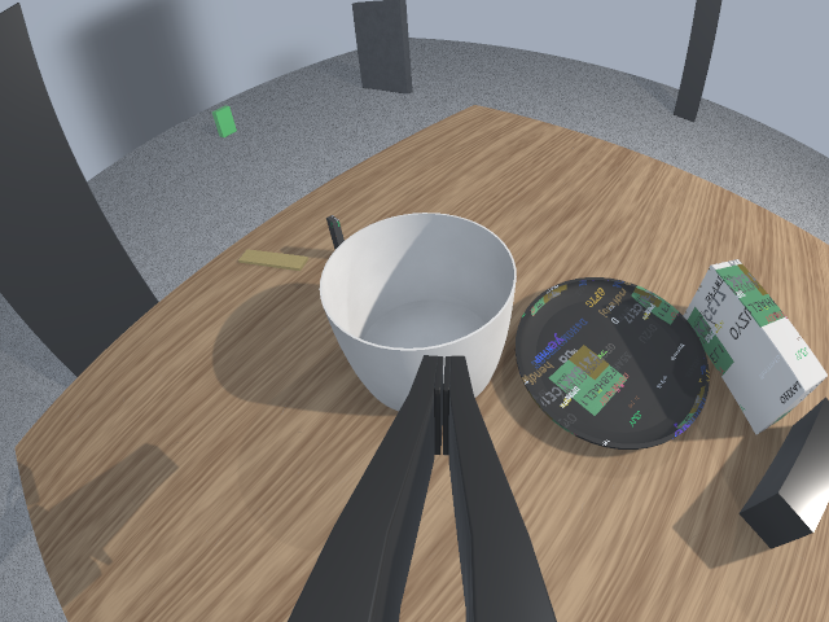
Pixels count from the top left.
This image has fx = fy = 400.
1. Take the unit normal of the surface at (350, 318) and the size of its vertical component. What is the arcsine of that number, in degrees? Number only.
6
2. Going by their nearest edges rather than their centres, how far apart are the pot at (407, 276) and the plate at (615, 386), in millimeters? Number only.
12
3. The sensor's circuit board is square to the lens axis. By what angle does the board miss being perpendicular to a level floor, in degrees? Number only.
48
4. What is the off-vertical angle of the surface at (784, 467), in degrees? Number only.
0
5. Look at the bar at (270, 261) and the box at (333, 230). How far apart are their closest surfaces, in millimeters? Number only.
33
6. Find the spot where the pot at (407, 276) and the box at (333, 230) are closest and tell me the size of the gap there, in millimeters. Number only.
94
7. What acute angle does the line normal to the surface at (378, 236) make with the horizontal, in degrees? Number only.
1
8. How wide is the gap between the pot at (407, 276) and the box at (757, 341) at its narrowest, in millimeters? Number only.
191
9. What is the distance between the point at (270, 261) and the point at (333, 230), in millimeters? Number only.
97
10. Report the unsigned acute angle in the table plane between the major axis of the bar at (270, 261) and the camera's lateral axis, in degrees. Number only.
17
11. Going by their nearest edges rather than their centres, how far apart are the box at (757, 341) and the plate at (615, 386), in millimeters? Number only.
11
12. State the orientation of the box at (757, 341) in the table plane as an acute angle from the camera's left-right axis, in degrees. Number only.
80
